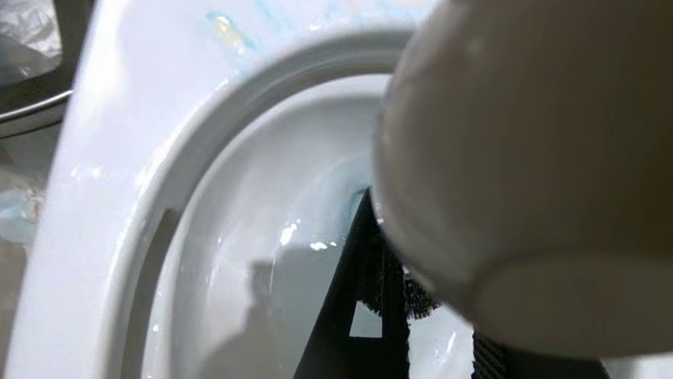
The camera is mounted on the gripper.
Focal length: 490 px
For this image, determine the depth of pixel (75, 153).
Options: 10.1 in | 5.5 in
10.1 in
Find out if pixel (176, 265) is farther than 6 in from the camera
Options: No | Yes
Yes
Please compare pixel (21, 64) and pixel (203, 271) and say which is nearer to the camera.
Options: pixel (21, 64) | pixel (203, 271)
pixel (203, 271)
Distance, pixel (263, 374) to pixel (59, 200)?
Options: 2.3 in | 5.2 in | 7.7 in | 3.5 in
7.7 in
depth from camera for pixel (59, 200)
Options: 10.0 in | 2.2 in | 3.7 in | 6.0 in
10.0 in
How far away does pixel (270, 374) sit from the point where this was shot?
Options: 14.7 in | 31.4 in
14.7 in
